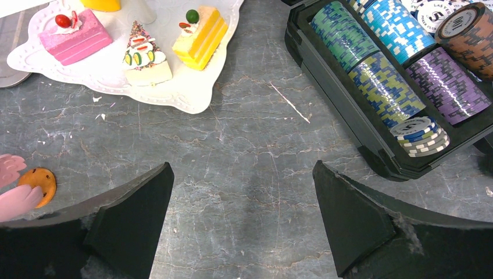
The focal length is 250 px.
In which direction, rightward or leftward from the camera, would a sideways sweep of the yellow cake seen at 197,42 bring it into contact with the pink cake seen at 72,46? leftward
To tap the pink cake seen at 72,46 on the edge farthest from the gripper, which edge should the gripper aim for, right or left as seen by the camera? left
